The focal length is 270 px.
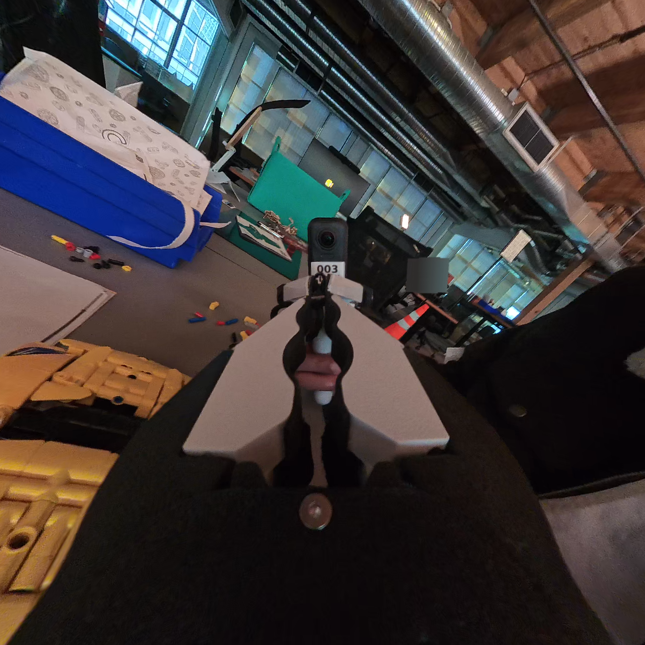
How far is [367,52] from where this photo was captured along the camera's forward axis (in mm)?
4255

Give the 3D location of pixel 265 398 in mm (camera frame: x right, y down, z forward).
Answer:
(-16, 21, 76)

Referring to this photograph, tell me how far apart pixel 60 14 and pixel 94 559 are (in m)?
1.56

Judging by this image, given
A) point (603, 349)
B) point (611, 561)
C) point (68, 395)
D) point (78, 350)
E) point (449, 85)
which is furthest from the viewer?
point (449, 85)

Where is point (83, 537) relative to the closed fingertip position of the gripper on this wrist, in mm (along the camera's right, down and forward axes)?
(-44, 54, -103)

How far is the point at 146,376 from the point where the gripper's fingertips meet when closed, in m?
0.14

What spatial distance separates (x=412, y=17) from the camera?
8.400 feet

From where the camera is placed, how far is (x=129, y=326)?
276 mm

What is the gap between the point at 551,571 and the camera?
0.150 ft

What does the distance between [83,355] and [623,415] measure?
0.43m

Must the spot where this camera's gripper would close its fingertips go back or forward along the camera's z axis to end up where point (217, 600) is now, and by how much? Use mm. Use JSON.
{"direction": "back", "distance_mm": 113}

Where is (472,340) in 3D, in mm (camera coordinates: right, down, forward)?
(2506, 295, 4532)

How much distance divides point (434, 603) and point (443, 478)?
2.2 centimetres

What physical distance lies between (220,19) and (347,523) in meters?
7.31

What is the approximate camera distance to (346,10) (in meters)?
3.90

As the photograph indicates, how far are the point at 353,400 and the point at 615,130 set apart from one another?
4075 millimetres

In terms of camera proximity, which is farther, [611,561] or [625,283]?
[625,283]

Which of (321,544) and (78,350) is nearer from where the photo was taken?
(321,544)

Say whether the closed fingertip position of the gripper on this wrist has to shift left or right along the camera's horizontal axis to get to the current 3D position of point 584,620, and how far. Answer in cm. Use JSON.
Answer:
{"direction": "right", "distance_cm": 3.9}

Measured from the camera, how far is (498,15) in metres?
2.91

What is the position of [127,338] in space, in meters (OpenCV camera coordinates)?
(-0.190, 0.016, 0.263)

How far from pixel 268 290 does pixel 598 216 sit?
5556 millimetres

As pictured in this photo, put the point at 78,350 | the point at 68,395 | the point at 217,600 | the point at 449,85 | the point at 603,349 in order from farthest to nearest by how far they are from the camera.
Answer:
the point at 449,85, the point at 603,349, the point at 78,350, the point at 68,395, the point at 217,600

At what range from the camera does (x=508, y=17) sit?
285.4 centimetres

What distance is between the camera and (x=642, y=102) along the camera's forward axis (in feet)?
8.28

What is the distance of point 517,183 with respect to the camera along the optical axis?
4574 mm

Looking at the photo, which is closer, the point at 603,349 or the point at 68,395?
the point at 68,395
